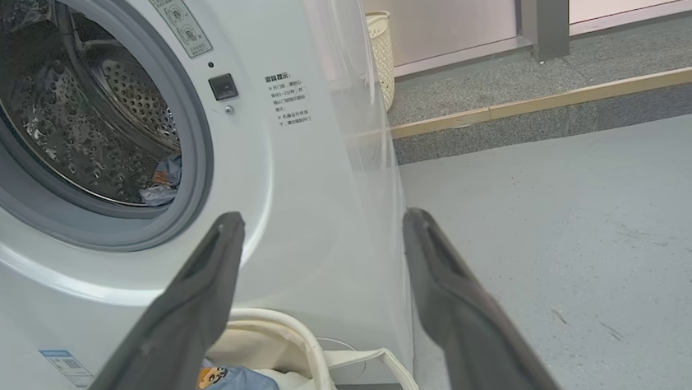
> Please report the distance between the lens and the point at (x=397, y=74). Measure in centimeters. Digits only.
129.9
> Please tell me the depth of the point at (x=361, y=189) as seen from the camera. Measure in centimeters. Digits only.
41.2
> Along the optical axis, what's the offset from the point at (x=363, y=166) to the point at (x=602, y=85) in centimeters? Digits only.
51.7
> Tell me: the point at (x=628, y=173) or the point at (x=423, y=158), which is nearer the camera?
point at (x=628, y=173)
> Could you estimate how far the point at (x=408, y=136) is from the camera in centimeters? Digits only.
108.1
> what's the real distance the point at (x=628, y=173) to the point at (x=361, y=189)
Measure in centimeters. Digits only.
72.8
